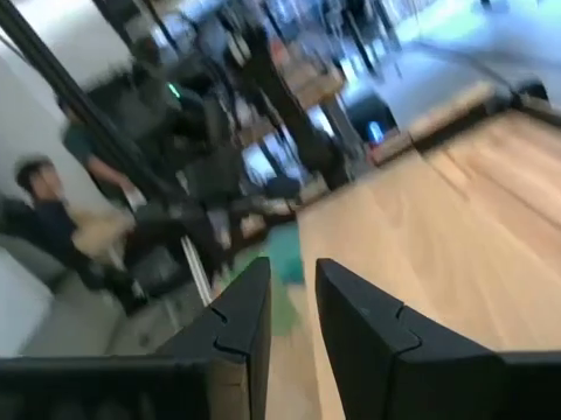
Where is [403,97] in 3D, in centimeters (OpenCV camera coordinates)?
(113.9, -104.6, 357.0)

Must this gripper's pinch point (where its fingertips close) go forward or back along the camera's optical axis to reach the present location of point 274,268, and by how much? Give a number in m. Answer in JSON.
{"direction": "forward", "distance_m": 0.658}

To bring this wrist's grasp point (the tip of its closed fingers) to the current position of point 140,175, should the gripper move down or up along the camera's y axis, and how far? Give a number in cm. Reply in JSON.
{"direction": "up", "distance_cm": 9.2}

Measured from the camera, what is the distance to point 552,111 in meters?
0.684

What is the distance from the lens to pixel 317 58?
2.067m

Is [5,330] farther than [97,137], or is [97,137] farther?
[5,330]

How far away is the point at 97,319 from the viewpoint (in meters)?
3.310

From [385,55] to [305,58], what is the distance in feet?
9.051

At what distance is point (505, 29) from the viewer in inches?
137.88

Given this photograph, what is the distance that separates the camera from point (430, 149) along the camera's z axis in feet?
2.727

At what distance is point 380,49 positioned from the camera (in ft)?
14.508

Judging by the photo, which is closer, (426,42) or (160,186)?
(160,186)

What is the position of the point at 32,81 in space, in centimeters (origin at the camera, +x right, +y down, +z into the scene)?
(-238.1, -123.8, 353.4)

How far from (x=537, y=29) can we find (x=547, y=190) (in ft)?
11.299

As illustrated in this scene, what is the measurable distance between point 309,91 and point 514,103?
1.204m

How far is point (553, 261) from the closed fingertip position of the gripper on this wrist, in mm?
489

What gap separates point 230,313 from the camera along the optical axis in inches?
2.78

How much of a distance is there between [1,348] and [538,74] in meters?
4.986

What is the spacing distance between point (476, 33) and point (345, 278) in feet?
14.874

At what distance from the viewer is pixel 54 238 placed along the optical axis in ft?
2.787

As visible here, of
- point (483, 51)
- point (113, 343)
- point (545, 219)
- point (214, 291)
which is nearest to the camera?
point (545, 219)

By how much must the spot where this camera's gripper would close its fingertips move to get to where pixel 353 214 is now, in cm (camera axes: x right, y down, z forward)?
(9.1, -1.3, 41.0)

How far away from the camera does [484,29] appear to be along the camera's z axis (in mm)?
3773

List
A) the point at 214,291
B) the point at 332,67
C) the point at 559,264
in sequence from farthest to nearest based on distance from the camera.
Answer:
1. the point at 332,67
2. the point at 214,291
3. the point at 559,264

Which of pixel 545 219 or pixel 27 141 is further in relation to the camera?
pixel 27 141

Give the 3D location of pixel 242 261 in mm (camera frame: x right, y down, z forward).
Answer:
(-89, 120, 880)

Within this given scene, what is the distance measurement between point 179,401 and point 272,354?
604 mm
